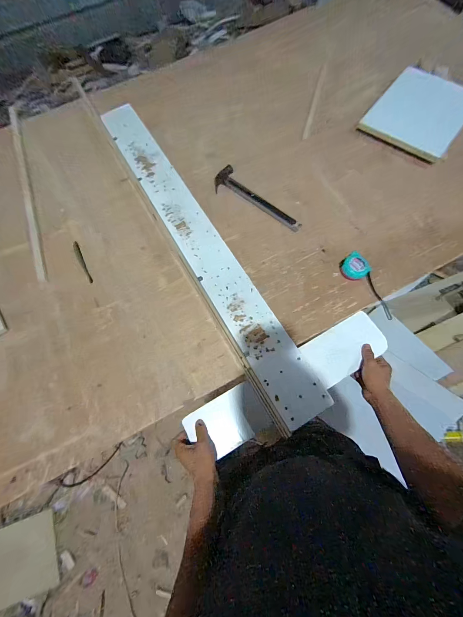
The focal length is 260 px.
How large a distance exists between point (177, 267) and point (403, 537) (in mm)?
719

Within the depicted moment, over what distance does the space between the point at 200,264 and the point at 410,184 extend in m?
0.697

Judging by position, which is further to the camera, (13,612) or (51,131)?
(13,612)

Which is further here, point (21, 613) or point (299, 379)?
point (21, 613)

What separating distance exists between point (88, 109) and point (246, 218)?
29.48 inches

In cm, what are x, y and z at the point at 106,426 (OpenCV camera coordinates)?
(-29.7, 28.2, 61.2)

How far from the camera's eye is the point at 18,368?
65.3cm

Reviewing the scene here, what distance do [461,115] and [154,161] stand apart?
958mm

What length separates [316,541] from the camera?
1.400ft

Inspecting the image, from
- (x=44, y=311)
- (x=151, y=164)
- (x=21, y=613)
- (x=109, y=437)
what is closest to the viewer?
(x=109, y=437)

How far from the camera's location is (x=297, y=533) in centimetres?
44.2

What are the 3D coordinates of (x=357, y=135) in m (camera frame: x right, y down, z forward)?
(0.434, -0.598, 0.884)

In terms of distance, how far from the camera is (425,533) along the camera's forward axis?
1.226ft

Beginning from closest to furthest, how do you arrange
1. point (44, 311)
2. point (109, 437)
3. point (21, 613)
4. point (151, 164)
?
point (109, 437), point (44, 311), point (151, 164), point (21, 613)

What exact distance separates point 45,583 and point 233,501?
1.357m

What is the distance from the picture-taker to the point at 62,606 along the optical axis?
43.08 inches

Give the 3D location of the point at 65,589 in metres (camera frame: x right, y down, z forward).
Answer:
(-0.724, 1.230, 1.122)

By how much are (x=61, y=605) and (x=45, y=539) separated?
0.848 feet

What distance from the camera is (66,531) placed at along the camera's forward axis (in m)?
1.193

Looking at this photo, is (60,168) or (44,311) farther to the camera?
(60,168)

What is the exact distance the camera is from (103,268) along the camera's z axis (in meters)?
0.755

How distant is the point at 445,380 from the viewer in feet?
4.410

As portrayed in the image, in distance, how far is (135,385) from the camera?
0.646 meters
